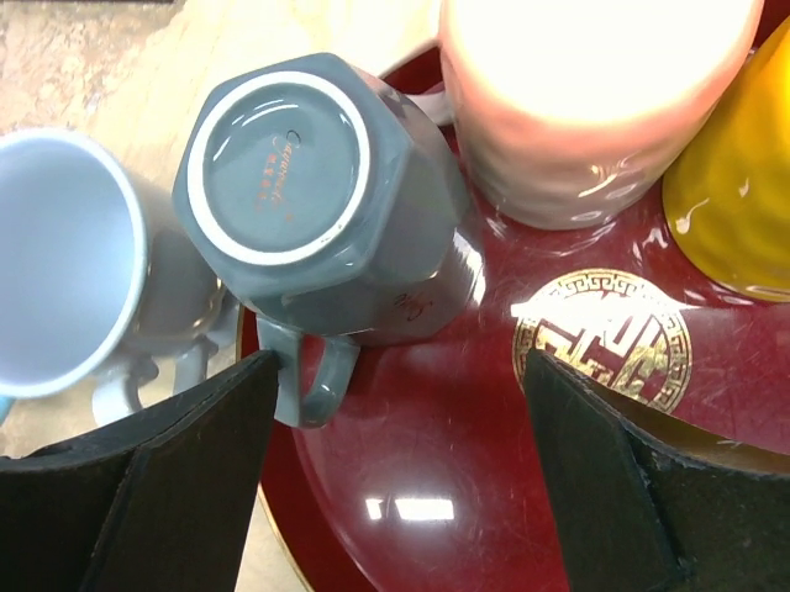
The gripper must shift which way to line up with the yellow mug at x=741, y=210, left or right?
Hmm, right.
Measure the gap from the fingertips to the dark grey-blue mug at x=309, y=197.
60 mm in a straight line.
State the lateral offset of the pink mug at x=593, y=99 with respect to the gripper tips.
Something like 49 mm to the right.
